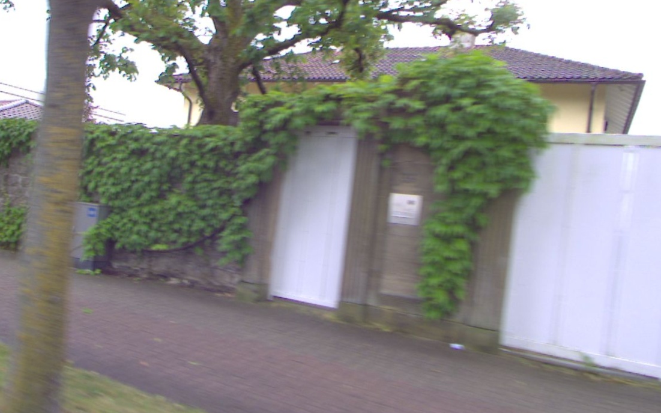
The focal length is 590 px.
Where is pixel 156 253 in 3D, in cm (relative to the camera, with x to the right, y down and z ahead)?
(-256, 66, 847)

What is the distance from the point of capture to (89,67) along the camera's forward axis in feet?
9.65

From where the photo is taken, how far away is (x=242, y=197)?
7.53m

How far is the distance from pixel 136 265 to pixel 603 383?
6.15 meters

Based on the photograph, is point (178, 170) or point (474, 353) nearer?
point (474, 353)

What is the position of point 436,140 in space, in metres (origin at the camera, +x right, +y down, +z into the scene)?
(1.09, -0.66, 6.41)

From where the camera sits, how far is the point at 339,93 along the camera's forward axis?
279 inches

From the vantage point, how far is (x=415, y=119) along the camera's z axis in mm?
6581

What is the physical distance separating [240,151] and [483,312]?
12.0ft

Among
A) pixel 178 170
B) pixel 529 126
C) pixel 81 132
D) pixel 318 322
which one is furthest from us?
pixel 178 170

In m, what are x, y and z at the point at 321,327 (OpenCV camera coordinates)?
(-0.10, 1.27, 6.46)

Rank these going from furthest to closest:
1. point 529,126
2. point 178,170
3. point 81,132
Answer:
point 178,170
point 529,126
point 81,132

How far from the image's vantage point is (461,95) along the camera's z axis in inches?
251

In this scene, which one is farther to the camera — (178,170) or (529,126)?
(178,170)

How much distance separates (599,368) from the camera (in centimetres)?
607

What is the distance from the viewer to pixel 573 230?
6251 mm

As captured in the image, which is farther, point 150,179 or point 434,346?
point 150,179

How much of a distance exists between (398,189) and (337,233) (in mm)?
990

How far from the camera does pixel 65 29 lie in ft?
9.25

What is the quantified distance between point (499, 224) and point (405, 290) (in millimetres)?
1216

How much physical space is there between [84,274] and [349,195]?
13.1 ft

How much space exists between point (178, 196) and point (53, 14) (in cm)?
548

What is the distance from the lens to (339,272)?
7.30 m
